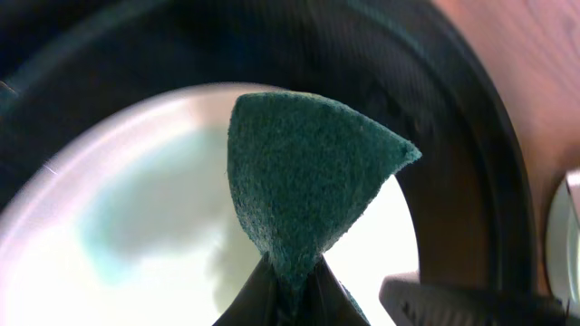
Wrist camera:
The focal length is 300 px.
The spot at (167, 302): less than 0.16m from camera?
yes
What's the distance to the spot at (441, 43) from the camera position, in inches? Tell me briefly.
The range from the camera to the spot at (441, 43) is 8.5in.
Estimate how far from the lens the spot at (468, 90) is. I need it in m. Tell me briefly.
The distance from the camera to the spot at (468, 90) is 0.228m.
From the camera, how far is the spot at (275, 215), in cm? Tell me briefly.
The distance from the camera to the spot at (275, 215) is 8.0cm.
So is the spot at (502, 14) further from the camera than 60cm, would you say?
no
